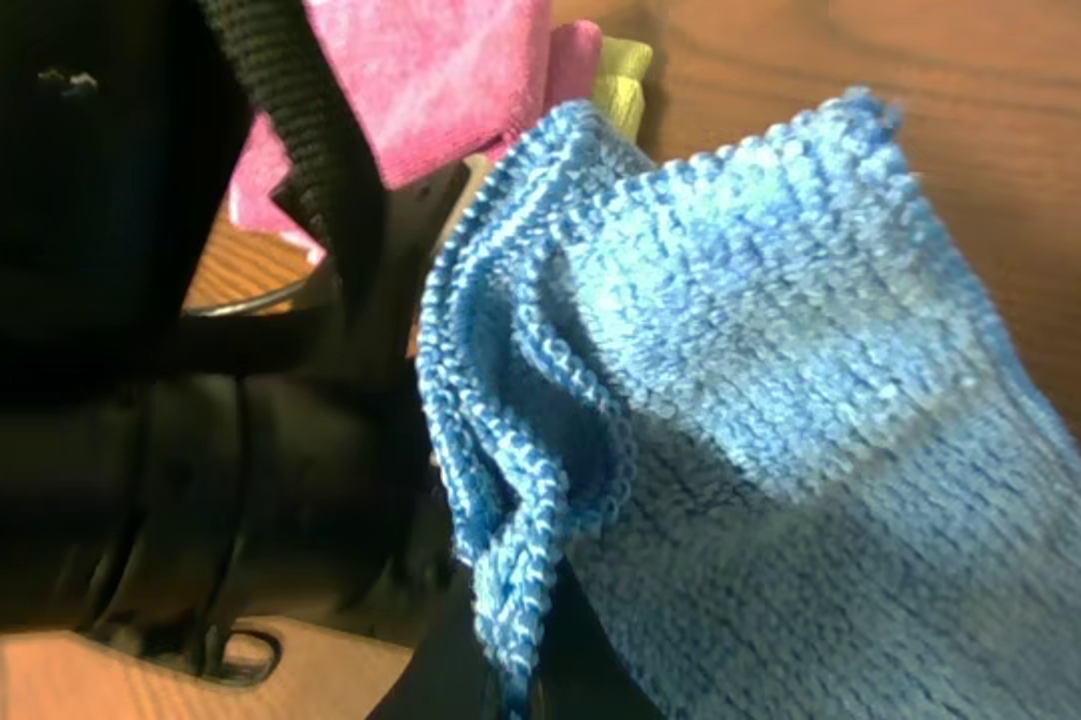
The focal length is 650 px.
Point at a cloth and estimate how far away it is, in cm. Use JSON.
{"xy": [625, 53], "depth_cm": 31.2}
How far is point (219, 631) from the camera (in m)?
0.124
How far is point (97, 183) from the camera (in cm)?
8.7
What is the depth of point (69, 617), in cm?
10.4
